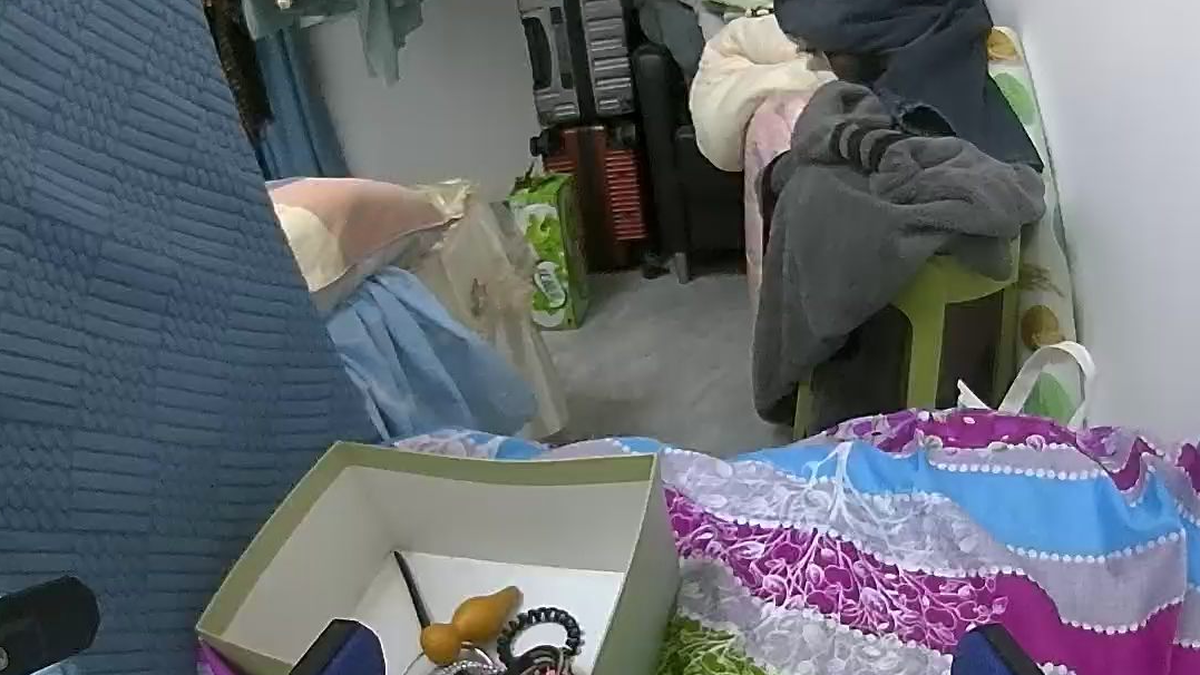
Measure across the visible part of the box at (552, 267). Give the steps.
True span ≈ 36.7 cm
Opposite edges: (538, 174), (562, 327)
Span in pixels = √((562 − 538)² + (327 − 174)²) = 155 px
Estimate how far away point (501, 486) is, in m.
0.418
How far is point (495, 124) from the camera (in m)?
2.165
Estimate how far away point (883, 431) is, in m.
0.613
